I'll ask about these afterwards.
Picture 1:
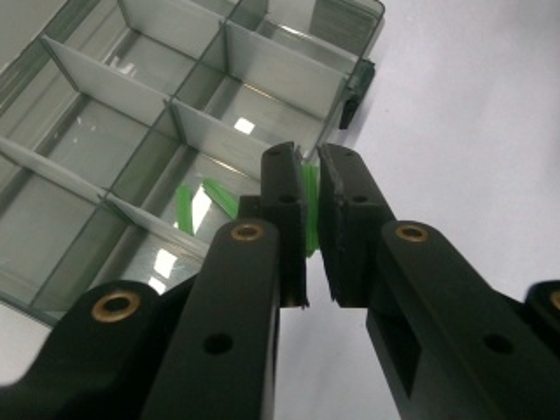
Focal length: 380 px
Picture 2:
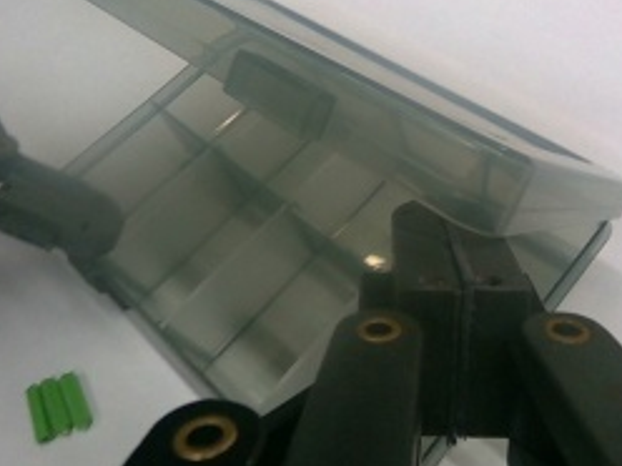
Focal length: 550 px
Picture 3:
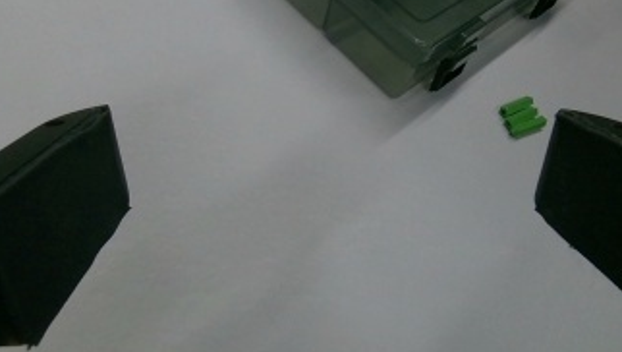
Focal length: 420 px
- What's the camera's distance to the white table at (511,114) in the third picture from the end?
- 22.8 centimeters.
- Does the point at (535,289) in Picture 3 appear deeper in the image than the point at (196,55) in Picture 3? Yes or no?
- No.
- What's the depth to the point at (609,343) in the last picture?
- 19.8 centimeters.
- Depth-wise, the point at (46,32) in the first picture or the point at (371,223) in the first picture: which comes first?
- The point at (371,223) in the first picture.
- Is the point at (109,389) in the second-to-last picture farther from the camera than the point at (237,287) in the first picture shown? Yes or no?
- Yes.
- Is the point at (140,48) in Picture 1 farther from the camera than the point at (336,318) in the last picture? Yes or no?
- Yes.
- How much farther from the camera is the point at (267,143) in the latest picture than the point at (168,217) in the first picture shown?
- 2.8 centimeters.
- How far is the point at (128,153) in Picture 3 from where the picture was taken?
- 19.8 centimeters.
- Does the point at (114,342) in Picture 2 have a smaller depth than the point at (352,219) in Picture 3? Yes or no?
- No.
